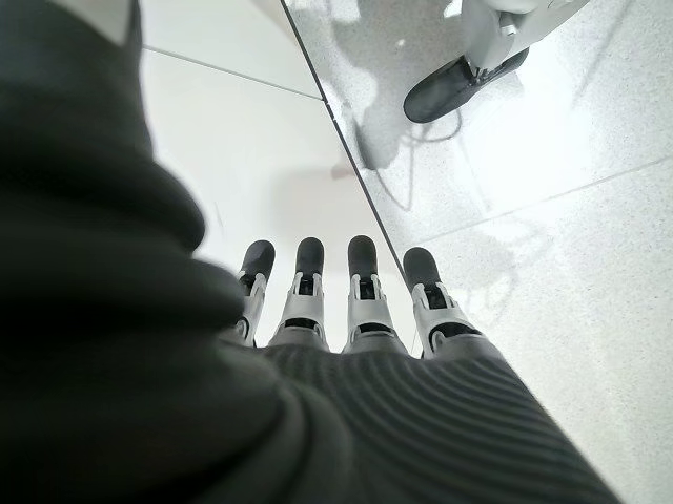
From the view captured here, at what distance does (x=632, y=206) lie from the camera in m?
0.47

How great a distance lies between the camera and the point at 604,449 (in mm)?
553

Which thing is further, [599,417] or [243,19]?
[599,417]

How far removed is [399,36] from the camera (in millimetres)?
514

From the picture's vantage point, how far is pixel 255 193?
270 millimetres

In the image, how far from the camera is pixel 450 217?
22.32 inches

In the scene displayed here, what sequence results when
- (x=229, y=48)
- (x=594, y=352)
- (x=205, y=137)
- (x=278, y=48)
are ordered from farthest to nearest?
(x=594, y=352) > (x=278, y=48) > (x=229, y=48) > (x=205, y=137)

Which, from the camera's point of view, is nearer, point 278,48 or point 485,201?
point 278,48

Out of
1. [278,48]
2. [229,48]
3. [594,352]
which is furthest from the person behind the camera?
[594,352]

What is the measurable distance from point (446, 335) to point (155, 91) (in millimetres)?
234

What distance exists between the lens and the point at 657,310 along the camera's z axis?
0.49 m

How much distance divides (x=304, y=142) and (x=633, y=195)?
0.51 m

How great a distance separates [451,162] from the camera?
1.787 feet

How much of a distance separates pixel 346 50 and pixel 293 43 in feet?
0.40

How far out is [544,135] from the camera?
1.602 ft

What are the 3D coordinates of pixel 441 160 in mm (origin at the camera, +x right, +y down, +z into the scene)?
(232, -170, 550)

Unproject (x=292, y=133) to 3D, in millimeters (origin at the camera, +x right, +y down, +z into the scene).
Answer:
(-19, -145, 369)

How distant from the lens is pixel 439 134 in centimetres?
54.1

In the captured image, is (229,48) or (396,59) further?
(396,59)

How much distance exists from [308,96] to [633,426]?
79.2cm

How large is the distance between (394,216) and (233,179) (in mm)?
415

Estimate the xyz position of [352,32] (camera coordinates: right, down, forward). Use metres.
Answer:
(0.074, -0.384, 0.531)

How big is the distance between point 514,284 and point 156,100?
0.60m
